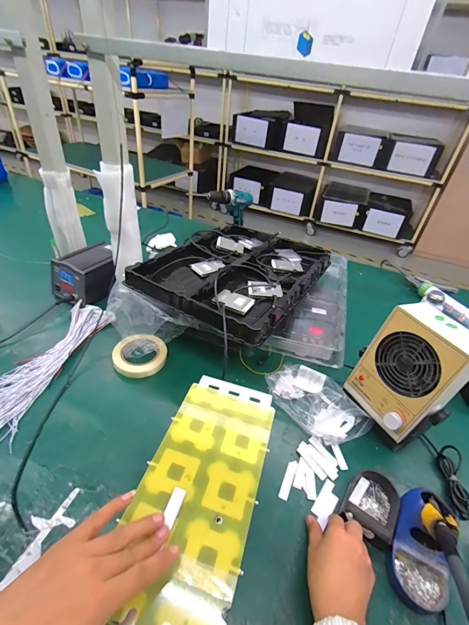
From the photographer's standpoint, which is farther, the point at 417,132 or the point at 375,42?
the point at 417,132

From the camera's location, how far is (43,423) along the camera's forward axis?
553mm

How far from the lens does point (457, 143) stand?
2110 millimetres

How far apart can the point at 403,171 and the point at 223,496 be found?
271.5 cm

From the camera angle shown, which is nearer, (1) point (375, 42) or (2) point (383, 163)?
(1) point (375, 42)

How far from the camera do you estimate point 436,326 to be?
500 mm

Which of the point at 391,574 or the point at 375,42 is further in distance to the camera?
the point at 391,574

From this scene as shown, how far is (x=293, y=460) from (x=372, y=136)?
2.556 m

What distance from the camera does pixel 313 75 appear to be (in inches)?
17.67

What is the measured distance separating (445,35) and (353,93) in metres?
2.337

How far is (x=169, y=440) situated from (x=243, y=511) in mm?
129

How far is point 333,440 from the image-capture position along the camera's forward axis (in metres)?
0.582

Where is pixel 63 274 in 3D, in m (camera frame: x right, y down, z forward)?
(-0.452, -0.100, 0.805)

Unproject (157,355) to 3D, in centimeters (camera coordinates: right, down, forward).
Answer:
(-17.4, 9.7, 69.3)

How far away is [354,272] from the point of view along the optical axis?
3.530 ft

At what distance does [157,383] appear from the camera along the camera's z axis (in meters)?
0.668

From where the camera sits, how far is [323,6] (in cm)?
39.8

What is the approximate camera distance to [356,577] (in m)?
0.375

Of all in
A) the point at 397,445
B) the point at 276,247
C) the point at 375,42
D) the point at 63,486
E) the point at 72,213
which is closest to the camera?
the point at 375,42

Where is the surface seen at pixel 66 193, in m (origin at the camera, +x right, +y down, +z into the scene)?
(-0.425, -0.301, 0.770)

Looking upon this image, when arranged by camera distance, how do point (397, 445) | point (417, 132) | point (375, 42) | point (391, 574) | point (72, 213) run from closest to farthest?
point (375, 42)
point (391, 574)
point (397, 445)
point (72, 213)
point (417, 132)

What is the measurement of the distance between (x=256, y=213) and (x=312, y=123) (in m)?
0.818

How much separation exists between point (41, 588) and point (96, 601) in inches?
1.74
